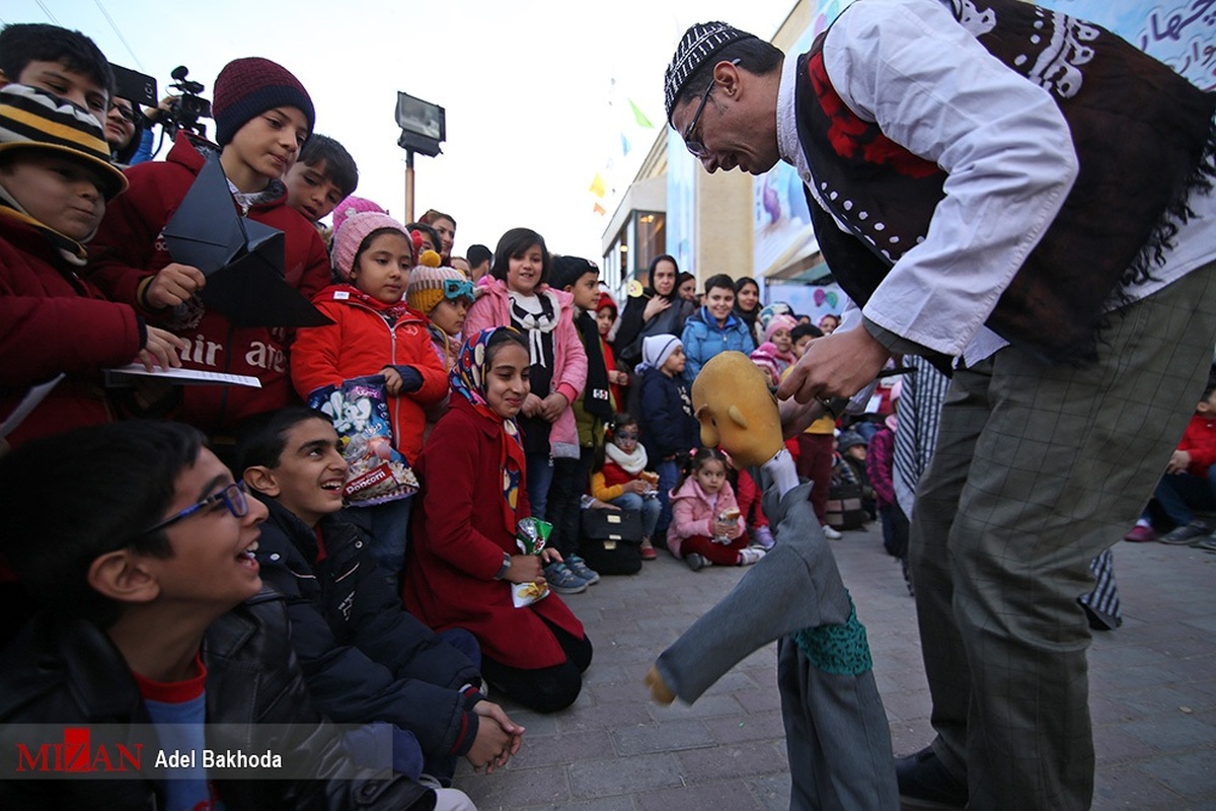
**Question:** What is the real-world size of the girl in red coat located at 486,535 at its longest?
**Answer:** 0.88 m.

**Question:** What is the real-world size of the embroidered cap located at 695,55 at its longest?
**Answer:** 0.16 m.

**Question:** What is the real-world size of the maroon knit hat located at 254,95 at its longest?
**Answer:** 0.21 m.

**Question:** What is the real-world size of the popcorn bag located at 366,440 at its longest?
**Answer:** 0.30 m.

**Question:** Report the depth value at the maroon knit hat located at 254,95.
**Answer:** 1.72 m.

